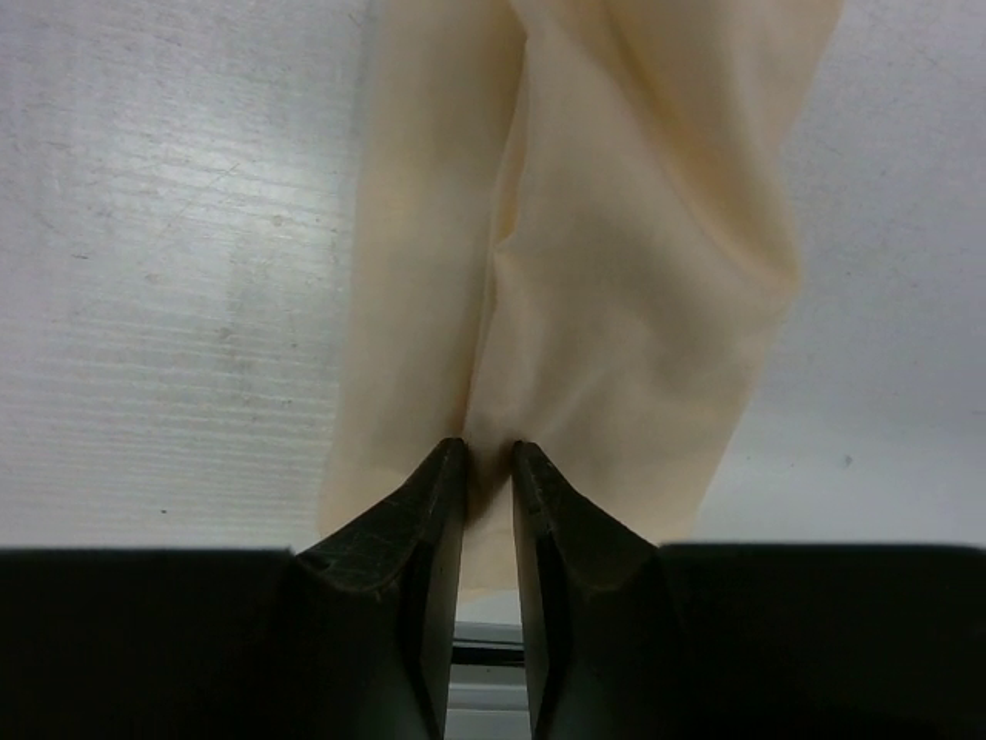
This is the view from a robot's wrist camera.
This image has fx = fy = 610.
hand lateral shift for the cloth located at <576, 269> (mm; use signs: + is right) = +23
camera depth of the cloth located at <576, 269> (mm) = 143
